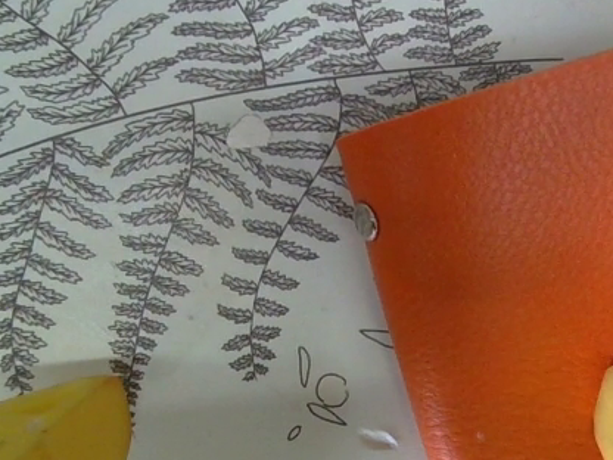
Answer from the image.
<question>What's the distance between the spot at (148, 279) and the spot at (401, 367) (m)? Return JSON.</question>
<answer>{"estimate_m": 0.046}</answer>
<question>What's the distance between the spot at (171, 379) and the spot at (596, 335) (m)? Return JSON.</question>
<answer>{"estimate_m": 0.071}</answer>
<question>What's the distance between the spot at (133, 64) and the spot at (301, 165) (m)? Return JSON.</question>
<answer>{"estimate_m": 0.034}</answer>
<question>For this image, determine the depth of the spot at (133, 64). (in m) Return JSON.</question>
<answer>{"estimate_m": 0.100}</answer>
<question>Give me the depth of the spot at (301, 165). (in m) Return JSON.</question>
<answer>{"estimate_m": 0.100}</answer>
